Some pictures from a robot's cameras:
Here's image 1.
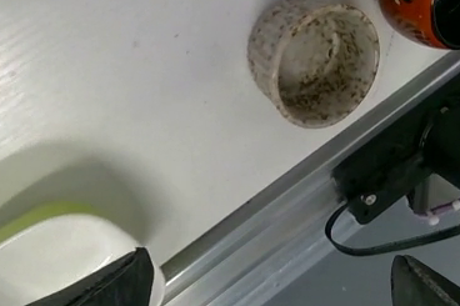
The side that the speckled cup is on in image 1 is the right.
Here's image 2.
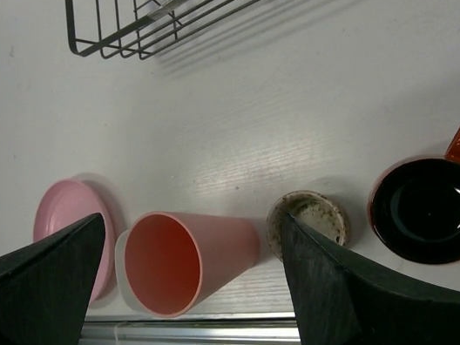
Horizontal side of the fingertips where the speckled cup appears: right
